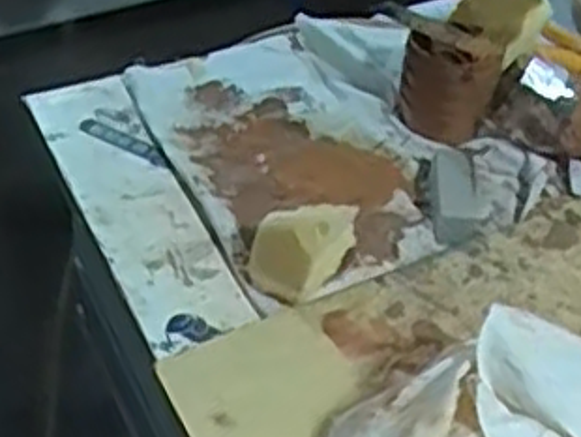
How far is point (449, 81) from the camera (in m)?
0.75
